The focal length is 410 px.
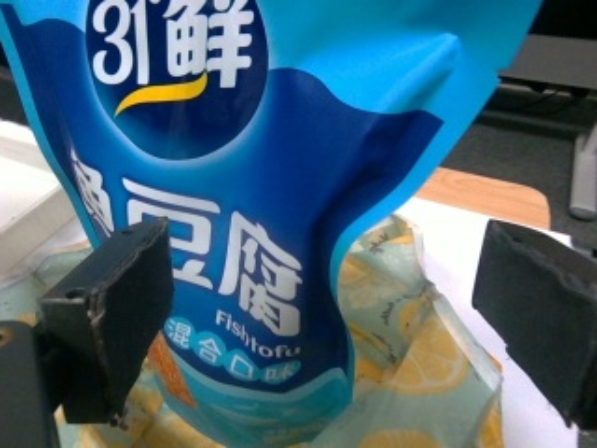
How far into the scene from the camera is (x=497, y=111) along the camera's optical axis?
1799 mm

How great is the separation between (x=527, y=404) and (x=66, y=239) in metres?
0.36

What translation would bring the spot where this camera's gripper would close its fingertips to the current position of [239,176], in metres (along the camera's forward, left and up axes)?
(0.009, 0.022, 0.021)

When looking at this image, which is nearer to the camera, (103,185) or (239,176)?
(239,176)

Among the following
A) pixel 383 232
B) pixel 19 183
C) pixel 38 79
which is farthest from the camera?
pixel 19 183

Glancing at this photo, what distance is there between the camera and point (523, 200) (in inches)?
15.99

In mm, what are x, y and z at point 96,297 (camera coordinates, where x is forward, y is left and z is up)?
(64, 32, -12)

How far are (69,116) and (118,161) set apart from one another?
0.089ft

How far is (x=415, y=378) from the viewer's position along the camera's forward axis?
6.25 inches

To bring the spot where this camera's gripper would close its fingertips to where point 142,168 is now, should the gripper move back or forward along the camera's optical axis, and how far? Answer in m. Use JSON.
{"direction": "forward", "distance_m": 0.024}

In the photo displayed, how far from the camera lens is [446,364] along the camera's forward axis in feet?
0.54

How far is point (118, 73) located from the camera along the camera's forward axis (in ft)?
0.41

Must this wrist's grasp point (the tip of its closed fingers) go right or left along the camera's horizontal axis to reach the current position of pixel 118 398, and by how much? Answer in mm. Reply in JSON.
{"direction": "left", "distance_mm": 36}

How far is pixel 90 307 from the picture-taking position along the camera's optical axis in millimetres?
62

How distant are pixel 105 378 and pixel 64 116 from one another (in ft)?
0.39

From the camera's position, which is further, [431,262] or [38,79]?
[431,262]

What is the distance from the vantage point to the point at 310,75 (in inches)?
3.89

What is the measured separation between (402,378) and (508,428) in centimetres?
12.0

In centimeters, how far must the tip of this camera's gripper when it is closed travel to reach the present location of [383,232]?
16.4

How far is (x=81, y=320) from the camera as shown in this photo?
6.2cm

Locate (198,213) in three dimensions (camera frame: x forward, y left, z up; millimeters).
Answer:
(136, 34, 3)

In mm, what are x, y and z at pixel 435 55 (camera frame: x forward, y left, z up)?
(84, -28, 35)

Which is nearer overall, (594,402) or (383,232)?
(594,402)

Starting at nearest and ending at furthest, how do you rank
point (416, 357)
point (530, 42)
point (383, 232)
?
point (416, 357) → point (383, 232) → point (530, 42)

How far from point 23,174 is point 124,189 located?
1.185ft

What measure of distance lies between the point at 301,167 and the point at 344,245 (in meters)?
0.02

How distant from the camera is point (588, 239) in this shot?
1.21 meters
